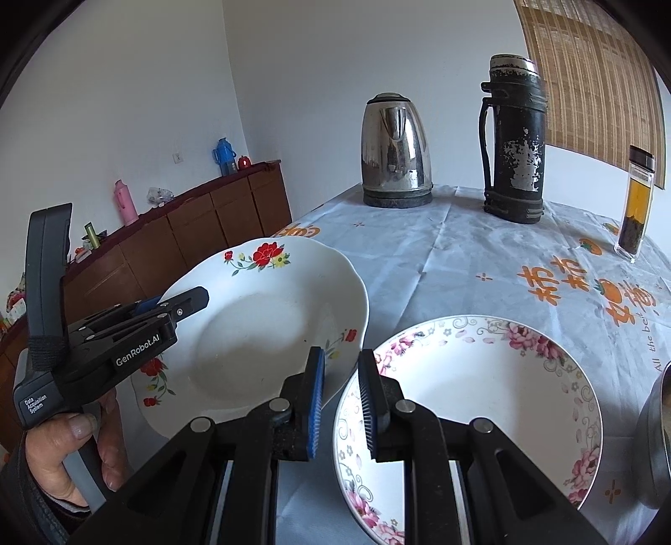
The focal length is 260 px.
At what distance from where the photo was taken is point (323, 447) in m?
0.153

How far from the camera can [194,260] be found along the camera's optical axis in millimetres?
1742

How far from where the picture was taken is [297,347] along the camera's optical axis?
6.48 inches

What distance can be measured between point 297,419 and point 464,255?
0.324 m

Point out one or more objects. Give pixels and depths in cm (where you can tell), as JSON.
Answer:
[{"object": "pink-flower plate", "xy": [474, 402], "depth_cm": 15.4}, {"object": "metal bowl", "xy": [655, 440]}, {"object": "kettle", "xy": [395, 151], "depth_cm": 45.9}, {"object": "worktop", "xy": [462, 252], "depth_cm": 33.1}]

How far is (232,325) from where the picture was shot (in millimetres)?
188

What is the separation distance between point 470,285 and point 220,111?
9.040 feet

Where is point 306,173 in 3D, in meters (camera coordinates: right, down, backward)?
(-0.283, -1.041, -2.163)

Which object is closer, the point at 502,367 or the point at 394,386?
the point at 394,386

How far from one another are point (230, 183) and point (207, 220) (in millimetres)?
364

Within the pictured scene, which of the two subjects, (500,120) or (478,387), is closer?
(478,387)

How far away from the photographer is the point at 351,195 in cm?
63.2

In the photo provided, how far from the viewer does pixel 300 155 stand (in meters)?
2.075

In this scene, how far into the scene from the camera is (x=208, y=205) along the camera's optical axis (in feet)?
5.692

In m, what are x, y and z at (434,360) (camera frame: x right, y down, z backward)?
(0.073, 0.054, -0.180)

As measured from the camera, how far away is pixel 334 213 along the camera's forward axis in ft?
1.726

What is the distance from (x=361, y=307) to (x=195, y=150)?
2539mm

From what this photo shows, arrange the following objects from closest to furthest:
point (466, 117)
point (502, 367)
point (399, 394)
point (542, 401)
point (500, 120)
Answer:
point (399, 394) → point (542, 401) → point (502, 367) → point (500, 120) → point (466, 117)
